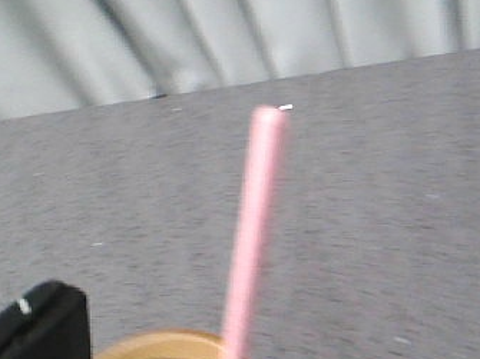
**Question:** Where does the chopstick seen at (244, 281) sit, left or right, with respect to the gripper?
**Answer:** Left.

**Question:** how much further forward from the jaw tips to the chopstick seen at (244, 281)
(Unit: centimeters) Round it.
**Answer:** 11 cm.

